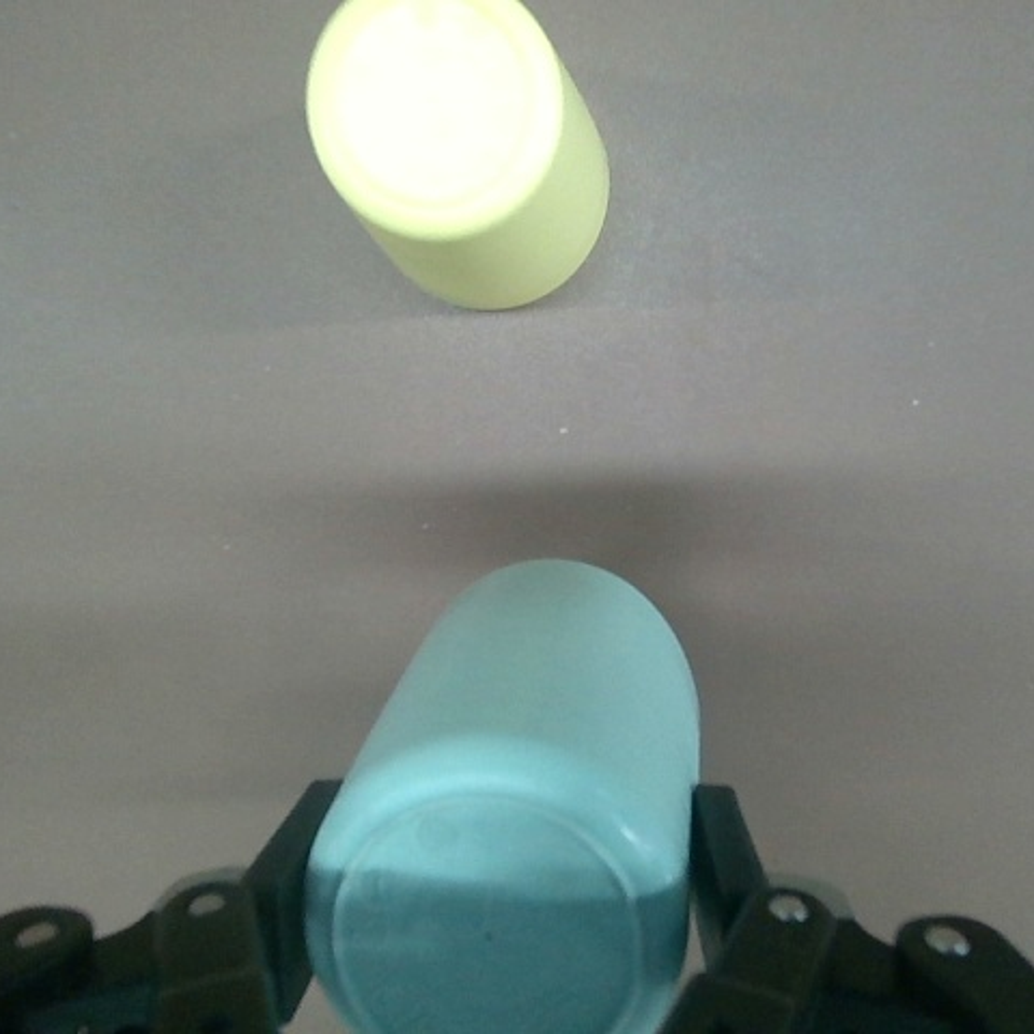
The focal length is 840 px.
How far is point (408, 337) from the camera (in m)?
0.268
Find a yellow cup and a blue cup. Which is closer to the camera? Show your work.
Yellow cup: pixel (455, 134), depth ≈ 17.8 cm
Blue cup: pixel (498, 877), depth ≈ 12.0 cm
Comparison: 12.0 < 17.8
Answer: blue cup
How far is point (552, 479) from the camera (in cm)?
27.4
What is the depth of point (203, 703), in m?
0.291
